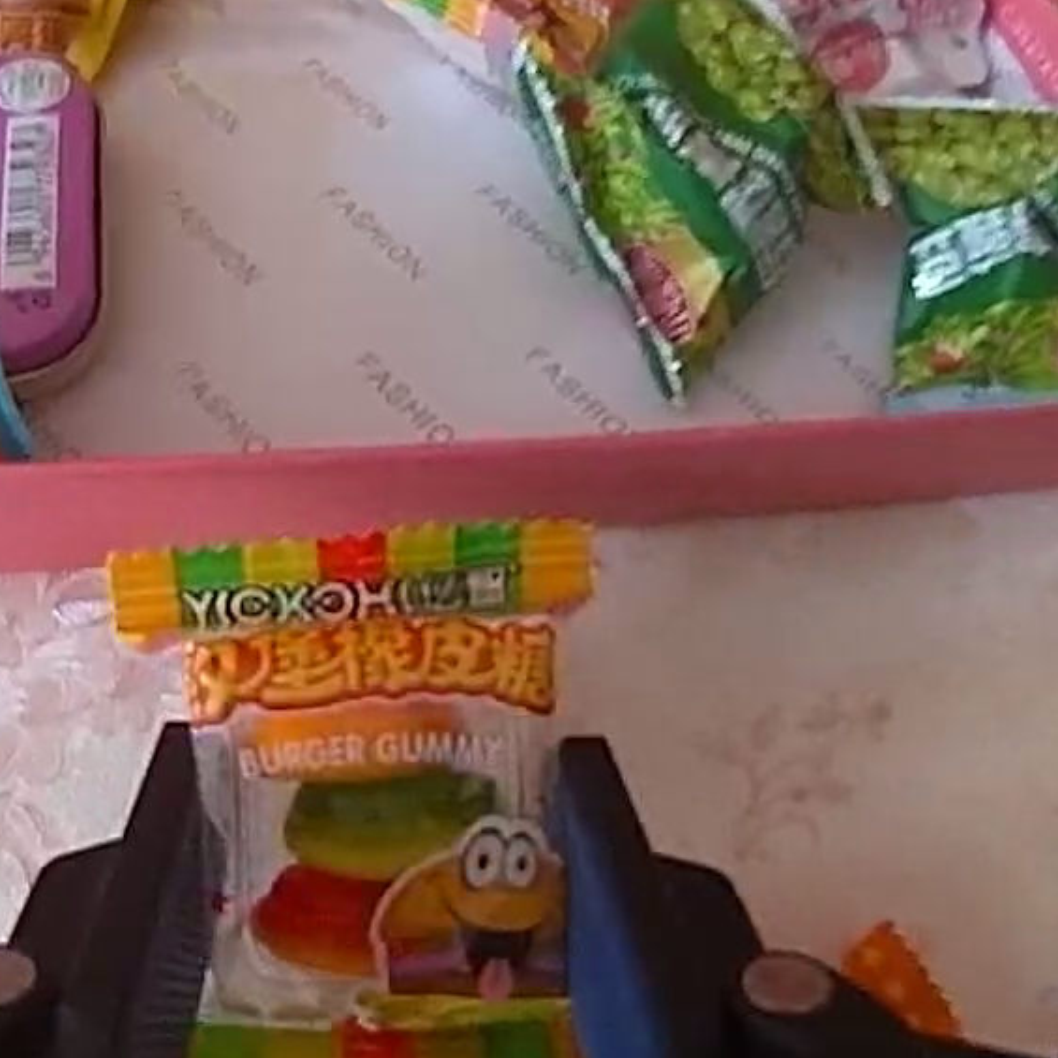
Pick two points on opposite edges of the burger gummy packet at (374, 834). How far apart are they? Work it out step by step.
Actual size ~ 4.8 cm
Edge pixels: (347, 538), (392, 1017)
Apparent size = sqrt((392 - 347)**2 + (1017 - 538)**2) = 481 px
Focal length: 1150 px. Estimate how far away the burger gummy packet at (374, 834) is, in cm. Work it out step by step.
Depth = focal length * actual size / apparent size = 1150 * 4.8 / 481 = 11.5 cm
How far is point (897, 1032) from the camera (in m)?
0.070
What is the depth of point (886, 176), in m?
0.183
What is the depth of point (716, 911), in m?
0.088
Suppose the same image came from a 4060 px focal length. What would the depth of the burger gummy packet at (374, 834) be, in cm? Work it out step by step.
Depth = focal length * actual size / apparent size = 4060 * 4.8 / 481 = 40.5 cm
